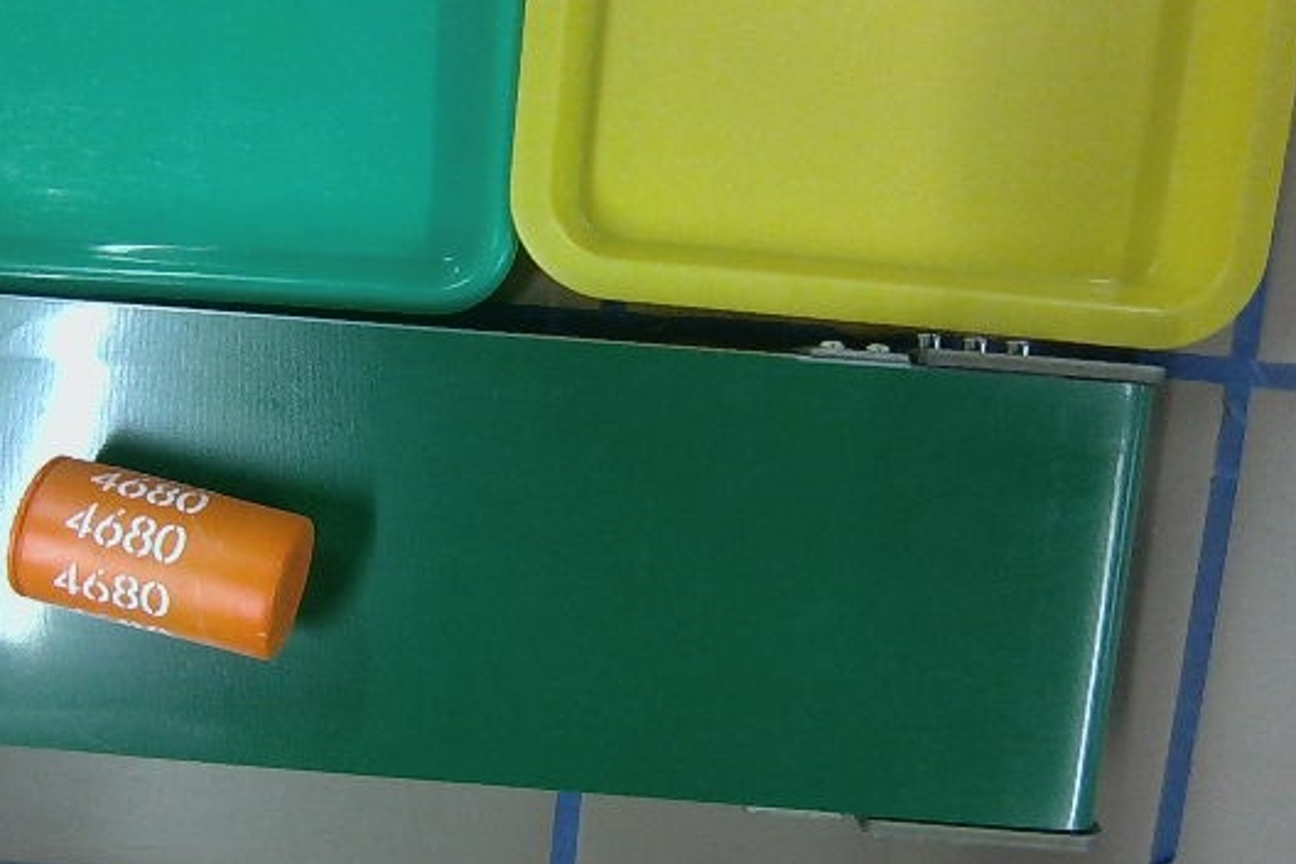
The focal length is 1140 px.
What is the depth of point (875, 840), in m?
0.457
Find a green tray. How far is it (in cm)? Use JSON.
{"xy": [229, 104], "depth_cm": 42.2}
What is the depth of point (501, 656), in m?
0.379
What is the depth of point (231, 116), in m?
0.423
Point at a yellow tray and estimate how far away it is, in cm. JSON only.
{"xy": [948, 119], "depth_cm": 41.7}
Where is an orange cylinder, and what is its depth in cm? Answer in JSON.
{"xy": [123, 546], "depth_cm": 34.9}
